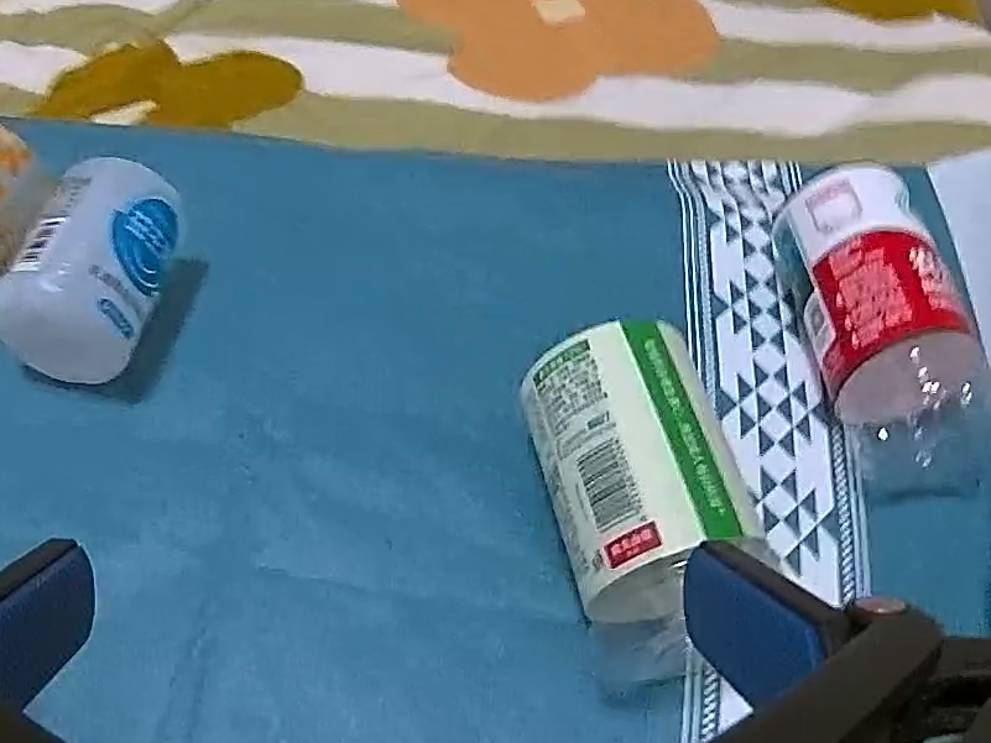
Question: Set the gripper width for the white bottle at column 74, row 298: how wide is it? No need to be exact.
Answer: Around 56 mm across.

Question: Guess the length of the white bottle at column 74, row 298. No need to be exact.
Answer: Best guess, 91 mm.

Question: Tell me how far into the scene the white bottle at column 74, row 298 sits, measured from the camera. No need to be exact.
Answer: It's about 320 mm away.

